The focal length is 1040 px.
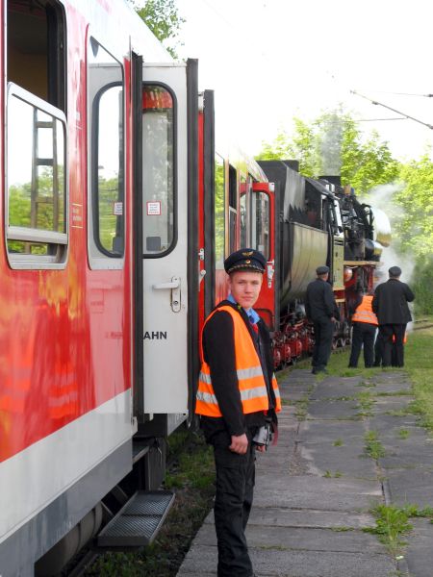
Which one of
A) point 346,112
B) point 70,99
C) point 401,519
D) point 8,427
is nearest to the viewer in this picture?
point 8,427

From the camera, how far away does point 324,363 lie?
1661cm

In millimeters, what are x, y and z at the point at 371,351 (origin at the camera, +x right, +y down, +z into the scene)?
(2709, 1099, 18109)

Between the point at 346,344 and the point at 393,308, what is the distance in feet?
27.6

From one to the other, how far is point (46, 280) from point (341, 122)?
1928 inches

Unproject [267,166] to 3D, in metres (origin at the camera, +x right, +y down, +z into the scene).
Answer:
(0.94, -2.27, 19.39)

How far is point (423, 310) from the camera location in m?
48.1

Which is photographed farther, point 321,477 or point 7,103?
point 321,477

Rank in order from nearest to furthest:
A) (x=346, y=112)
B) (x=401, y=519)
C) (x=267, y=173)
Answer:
(x=401, y=519), (x=267, y=173), (x=346, y=112)

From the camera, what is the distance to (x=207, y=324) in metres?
5.21

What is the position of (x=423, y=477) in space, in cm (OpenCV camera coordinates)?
(158, 144, 792)

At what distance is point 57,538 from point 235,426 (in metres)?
1.55

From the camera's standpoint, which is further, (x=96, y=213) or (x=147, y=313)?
(x=147, y=313)

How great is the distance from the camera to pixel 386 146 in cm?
5072

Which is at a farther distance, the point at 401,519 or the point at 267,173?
the point at 267,173

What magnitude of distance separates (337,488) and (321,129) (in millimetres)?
45457

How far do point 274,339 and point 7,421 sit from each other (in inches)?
568

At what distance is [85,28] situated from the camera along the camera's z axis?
423 centimetres

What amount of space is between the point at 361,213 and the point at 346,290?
3.60 metres

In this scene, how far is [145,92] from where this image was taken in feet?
18.4

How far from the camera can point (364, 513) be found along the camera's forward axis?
680cm

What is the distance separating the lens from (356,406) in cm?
1199

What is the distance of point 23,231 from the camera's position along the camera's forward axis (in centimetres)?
333
